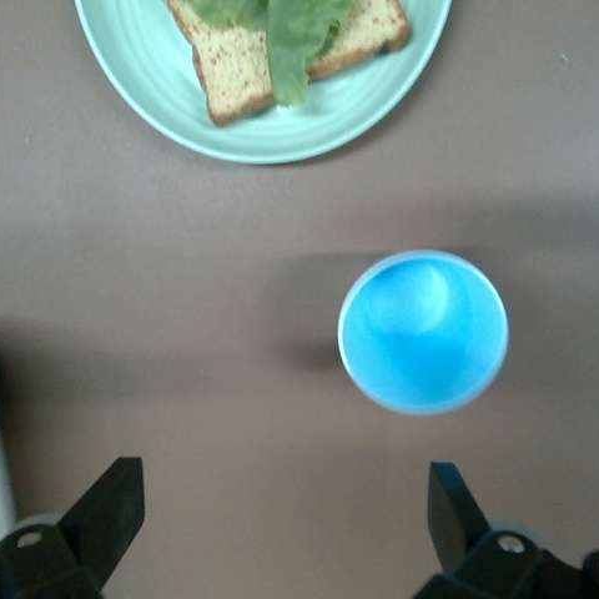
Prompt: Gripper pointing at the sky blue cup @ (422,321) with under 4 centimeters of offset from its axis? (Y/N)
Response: N

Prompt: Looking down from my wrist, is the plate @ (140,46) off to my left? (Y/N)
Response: Y

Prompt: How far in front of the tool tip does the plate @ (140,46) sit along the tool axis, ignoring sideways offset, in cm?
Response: 12.4 centimeters

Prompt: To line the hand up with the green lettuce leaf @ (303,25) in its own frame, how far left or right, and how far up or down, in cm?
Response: right 0.4 centimeters, then up 19.2 centimeters

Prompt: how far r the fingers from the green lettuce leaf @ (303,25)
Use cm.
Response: 21.2 centimeters

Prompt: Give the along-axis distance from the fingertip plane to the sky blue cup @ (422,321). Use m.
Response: 0.144 meters

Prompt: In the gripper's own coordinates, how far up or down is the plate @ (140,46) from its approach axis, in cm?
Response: up 19.8 centimeters

